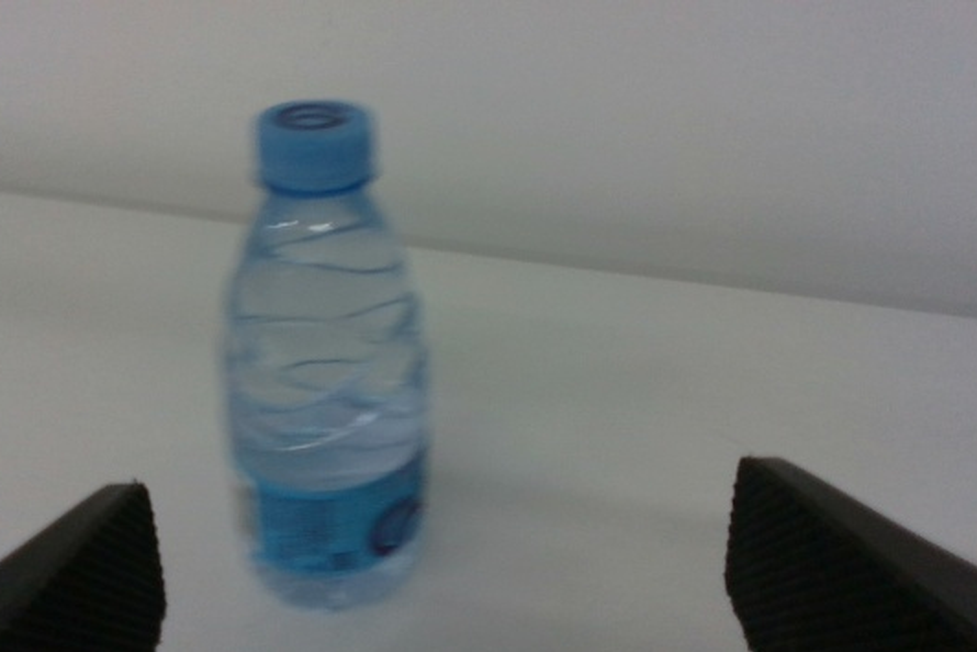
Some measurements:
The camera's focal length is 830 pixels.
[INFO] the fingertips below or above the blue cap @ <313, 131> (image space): below
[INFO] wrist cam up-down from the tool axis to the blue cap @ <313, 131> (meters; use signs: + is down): -0.04
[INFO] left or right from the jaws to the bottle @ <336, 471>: left
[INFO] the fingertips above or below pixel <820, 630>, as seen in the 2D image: above
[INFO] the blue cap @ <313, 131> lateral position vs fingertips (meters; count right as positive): -0.03
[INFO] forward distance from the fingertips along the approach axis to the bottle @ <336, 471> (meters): 0.12
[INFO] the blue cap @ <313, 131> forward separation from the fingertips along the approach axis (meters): 0.14
